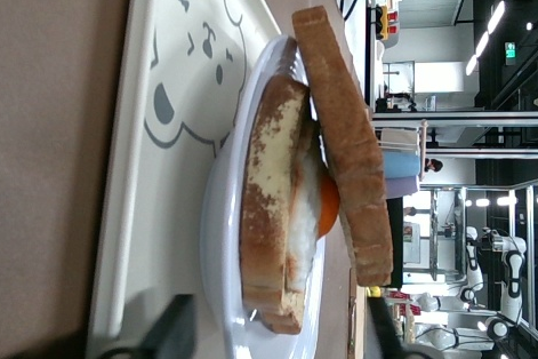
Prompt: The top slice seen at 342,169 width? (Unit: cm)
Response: 2.1cm.

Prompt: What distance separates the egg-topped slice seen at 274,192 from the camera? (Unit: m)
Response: 0.175m.

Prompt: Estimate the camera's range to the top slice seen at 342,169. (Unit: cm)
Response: 17.7cm.

